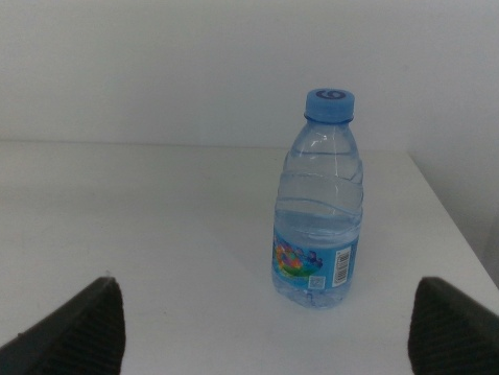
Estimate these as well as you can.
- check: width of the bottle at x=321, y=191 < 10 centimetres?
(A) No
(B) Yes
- B
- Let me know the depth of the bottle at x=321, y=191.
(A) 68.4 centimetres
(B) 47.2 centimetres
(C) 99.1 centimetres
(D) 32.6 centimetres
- D
